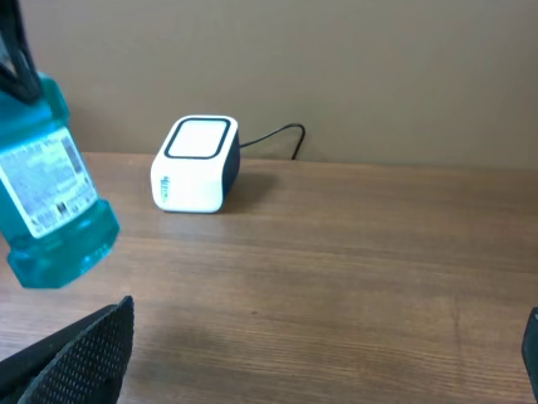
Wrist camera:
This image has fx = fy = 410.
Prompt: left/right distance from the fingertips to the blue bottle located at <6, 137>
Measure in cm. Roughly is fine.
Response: Left 18 centimeters.

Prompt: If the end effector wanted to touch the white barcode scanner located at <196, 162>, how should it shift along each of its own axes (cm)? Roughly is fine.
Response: Left 16 centimeters, down 12 centimeters and forward 37 centimeters.

